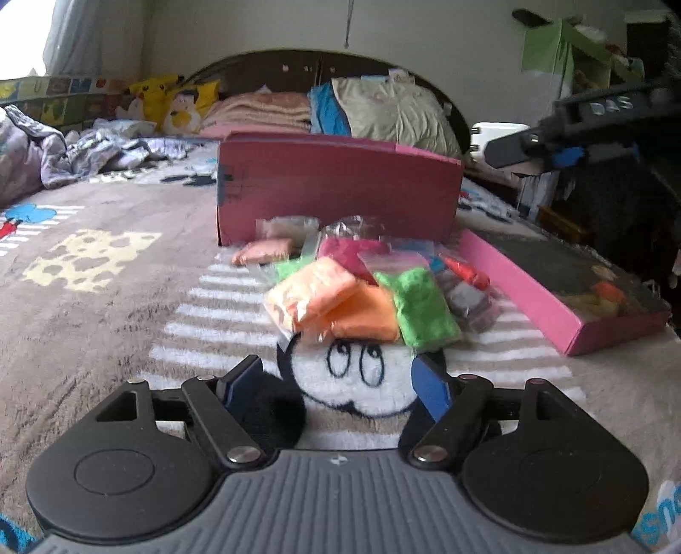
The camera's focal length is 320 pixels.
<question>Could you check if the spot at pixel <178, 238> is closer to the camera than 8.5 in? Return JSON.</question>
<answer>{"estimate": false}</answer>
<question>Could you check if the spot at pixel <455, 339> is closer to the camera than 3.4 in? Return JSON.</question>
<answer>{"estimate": false}</answer>
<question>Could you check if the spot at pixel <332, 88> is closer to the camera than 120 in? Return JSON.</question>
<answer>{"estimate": true}</answer>
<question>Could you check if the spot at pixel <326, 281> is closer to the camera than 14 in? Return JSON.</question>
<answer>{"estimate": true}</answer>
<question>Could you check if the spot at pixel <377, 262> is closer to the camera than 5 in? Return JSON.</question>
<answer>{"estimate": false}</answer>
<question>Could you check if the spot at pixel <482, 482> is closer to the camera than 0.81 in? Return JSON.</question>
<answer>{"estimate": false}</answer>
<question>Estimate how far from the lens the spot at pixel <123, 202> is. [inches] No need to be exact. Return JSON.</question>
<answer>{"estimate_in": 17}</answer>
